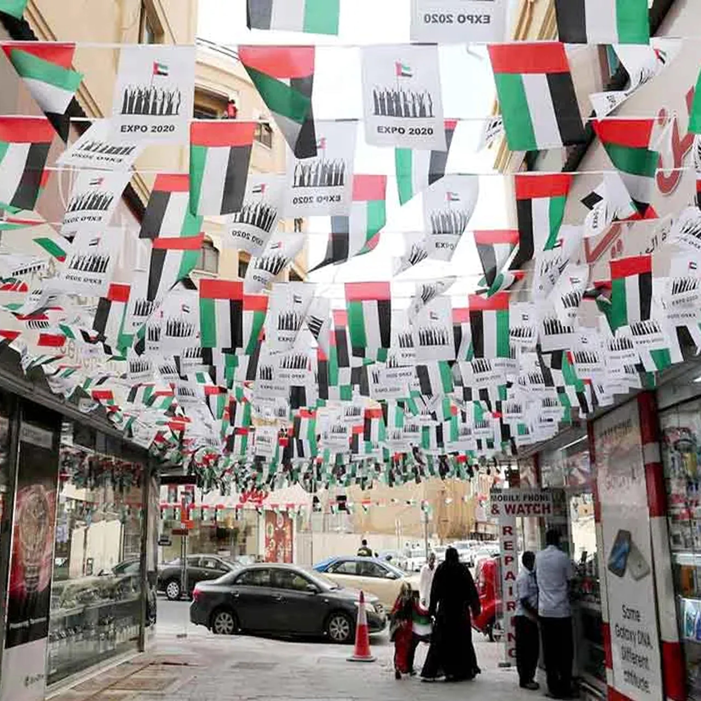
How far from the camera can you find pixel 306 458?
1540cm

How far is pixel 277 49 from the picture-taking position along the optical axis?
4043 mm

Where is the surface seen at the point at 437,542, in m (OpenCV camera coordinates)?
(6.32, 13.84, 59.75)

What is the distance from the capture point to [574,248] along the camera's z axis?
648 centimetres

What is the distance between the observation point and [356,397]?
39.7ft

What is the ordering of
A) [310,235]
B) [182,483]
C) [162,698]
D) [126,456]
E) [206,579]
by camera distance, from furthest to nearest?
1. [206,579]
2. [182,483]
3. [126,456]
4. [162,698]
5. [310,235]

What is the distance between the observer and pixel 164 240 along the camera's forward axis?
653 centimetres

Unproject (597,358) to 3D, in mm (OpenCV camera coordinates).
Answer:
(2400, 73, 8039)

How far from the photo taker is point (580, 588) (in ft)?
35.7

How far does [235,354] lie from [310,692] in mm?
5064

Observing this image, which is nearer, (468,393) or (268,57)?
(268,57)

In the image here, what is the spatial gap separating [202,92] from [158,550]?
16.3 m

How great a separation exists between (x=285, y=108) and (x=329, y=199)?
3.11ft

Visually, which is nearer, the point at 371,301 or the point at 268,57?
the point at 268,57

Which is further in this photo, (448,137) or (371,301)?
(371,301)

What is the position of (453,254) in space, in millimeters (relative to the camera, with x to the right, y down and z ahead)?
(745, -691, 5973)

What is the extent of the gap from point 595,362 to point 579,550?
12.9 feet

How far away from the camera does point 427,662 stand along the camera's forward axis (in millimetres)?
11836

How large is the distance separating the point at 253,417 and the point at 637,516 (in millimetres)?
7890

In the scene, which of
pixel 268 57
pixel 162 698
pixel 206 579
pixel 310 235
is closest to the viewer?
pixel 268 57

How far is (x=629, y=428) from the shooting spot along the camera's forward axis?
8453 mm

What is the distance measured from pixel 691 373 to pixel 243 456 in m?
9.88

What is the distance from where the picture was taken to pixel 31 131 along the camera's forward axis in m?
5.16
